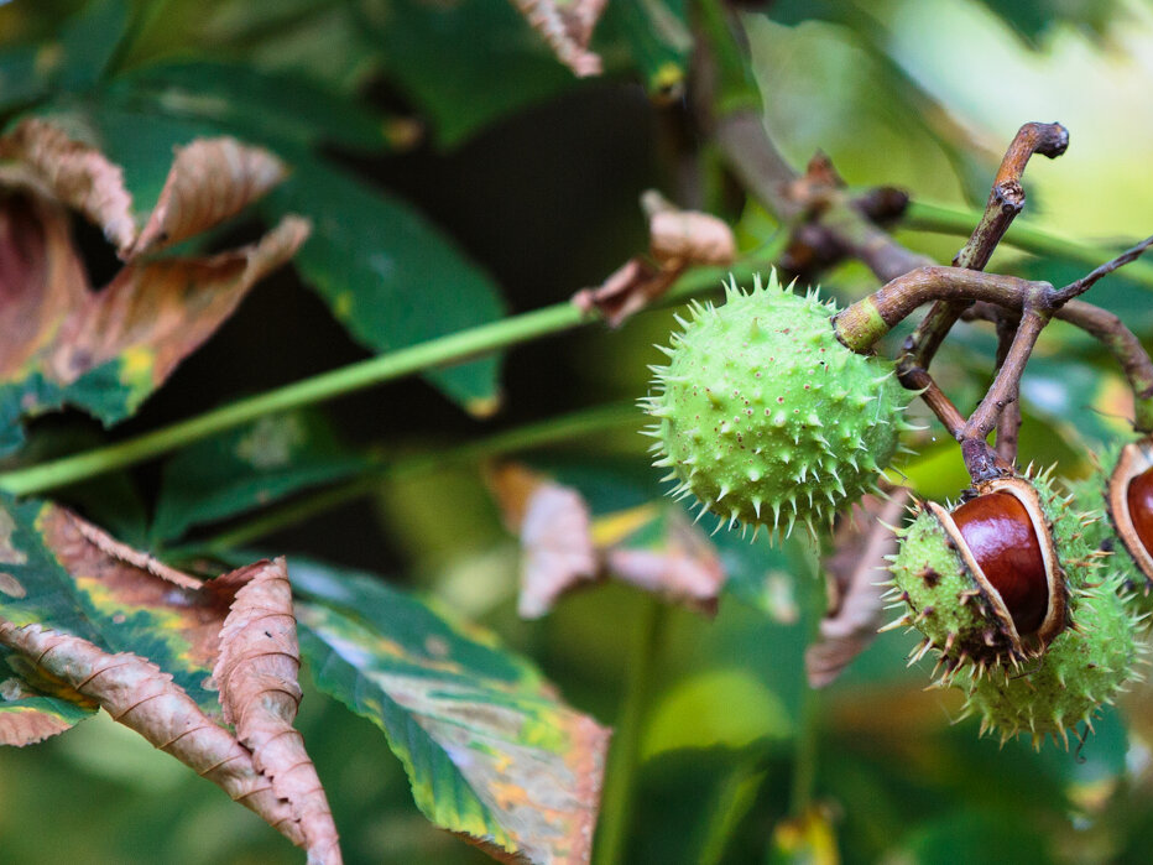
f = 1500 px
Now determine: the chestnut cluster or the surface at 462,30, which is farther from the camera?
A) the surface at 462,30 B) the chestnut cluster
A
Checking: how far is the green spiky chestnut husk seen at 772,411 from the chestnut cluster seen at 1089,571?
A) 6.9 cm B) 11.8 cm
A
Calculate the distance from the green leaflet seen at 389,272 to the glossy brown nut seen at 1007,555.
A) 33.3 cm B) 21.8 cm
B
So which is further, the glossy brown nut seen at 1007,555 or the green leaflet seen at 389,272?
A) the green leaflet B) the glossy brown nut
A
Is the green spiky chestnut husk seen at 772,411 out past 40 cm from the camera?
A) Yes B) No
B
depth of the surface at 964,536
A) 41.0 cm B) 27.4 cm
B
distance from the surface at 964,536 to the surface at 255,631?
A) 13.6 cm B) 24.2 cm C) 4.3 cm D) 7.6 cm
A
